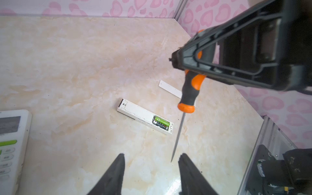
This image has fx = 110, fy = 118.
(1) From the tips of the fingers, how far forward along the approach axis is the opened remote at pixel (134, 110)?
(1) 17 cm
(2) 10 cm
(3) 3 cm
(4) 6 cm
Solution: 1
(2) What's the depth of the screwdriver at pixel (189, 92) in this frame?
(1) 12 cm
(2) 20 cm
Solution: 1
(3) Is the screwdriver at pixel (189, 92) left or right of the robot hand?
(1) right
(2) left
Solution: 1
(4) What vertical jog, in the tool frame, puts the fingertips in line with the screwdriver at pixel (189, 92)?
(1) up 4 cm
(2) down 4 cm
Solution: 1
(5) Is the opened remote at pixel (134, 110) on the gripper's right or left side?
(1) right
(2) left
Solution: 2
